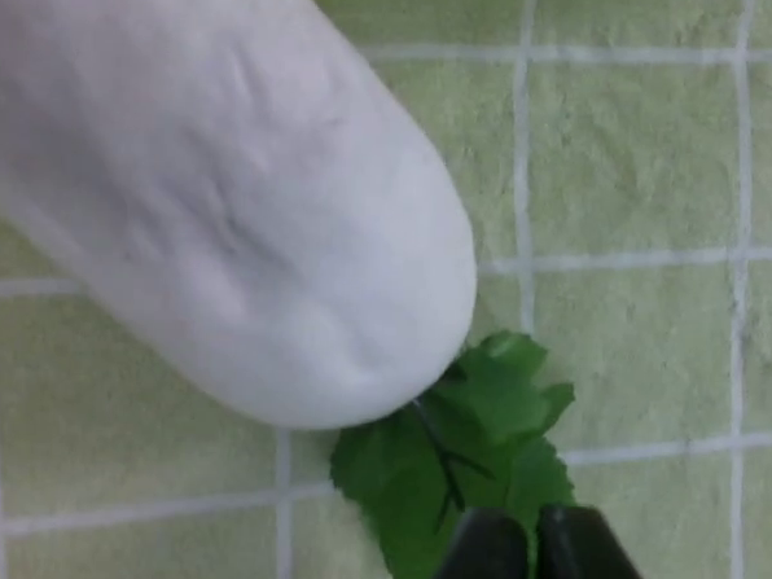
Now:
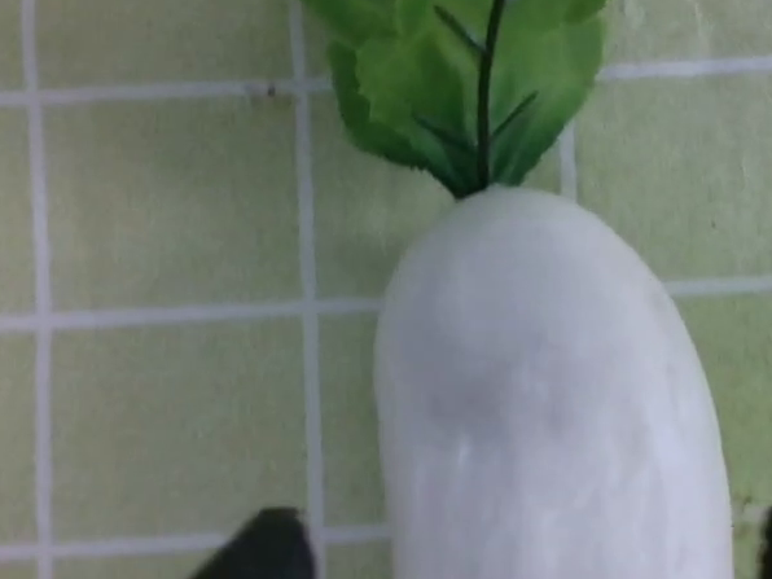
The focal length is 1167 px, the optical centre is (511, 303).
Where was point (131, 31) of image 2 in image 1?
out of view
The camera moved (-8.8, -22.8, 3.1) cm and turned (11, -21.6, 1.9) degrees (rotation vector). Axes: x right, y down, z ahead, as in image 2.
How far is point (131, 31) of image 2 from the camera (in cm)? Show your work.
In image 1: out of view, so can't triangulate
Depth by eye ≈ 21.8 cm
